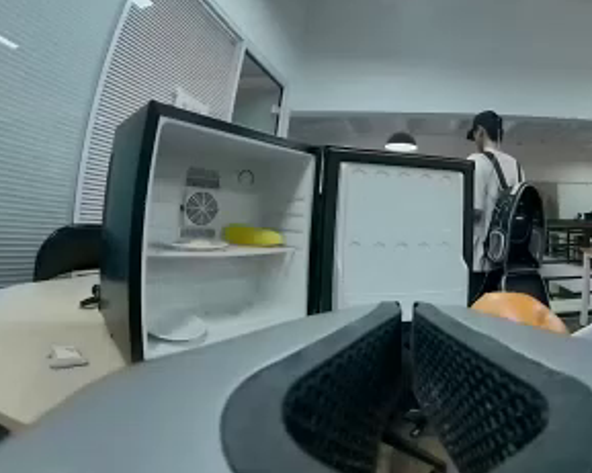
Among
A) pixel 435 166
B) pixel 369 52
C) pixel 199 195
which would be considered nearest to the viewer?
pixel 435 166

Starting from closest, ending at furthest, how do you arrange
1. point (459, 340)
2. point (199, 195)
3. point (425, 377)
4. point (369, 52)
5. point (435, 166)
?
point (459, 340), point (425, 377), point (435, 166), point (199, 195), point (369, 52)

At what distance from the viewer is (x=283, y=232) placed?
2.759ft

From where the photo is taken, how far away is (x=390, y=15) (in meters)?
2.739

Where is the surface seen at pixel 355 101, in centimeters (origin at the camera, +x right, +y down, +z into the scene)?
(57.5, -141.6, 302.6)

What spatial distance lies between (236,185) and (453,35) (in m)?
3.113

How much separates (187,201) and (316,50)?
10.162 feet

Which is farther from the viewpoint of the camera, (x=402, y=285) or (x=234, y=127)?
(x=402, y=285)

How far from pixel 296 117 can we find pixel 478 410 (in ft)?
12.187

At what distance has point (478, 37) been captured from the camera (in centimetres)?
240.7

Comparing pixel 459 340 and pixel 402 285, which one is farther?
pixel 402 285

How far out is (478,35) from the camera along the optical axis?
2.403 m

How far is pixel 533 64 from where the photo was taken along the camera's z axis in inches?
87.74

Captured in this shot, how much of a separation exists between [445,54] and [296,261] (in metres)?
3.039

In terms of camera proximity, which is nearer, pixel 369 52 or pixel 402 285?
pixel 402 285

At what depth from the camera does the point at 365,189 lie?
743 mm

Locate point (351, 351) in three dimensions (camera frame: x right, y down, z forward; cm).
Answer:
(1.5, 3.4, 9.3)

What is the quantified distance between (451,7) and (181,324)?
3.690 meters

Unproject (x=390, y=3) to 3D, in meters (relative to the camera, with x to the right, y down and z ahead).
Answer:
(0.912, -2.609, 2.713)

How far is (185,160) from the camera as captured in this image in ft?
2.537

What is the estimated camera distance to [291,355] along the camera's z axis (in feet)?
0.287

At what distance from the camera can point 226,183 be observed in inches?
33.60

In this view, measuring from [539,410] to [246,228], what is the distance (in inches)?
31.31
